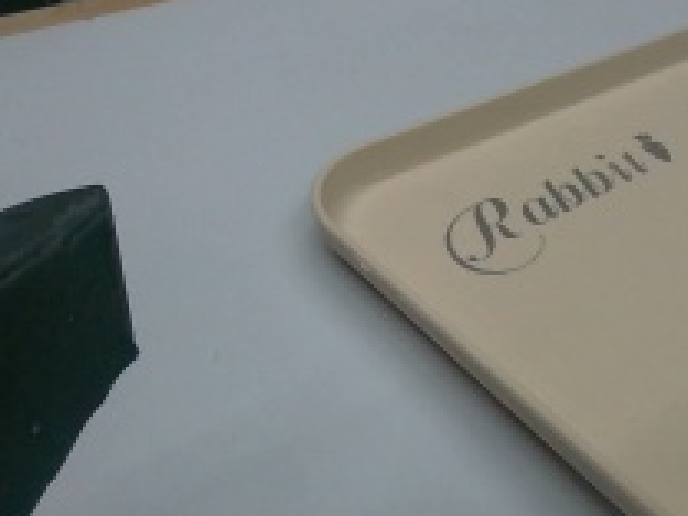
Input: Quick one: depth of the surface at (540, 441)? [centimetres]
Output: about 15.3 cm
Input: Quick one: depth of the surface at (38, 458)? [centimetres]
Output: about 7.6 cm
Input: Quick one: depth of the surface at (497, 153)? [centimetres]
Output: about 24.7 cm
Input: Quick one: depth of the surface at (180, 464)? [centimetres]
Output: about 15.7 cm
